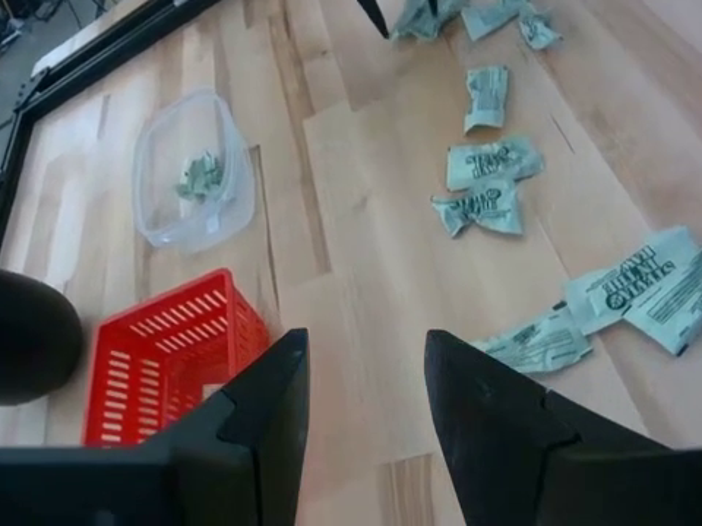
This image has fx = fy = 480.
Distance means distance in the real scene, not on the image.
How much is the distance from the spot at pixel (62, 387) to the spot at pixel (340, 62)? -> 36.8cm.
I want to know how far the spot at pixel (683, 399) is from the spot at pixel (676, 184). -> 11.2cm.
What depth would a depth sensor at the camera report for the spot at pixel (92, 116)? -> 57.6cm.
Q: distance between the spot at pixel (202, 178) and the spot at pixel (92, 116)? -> 29.0cm.
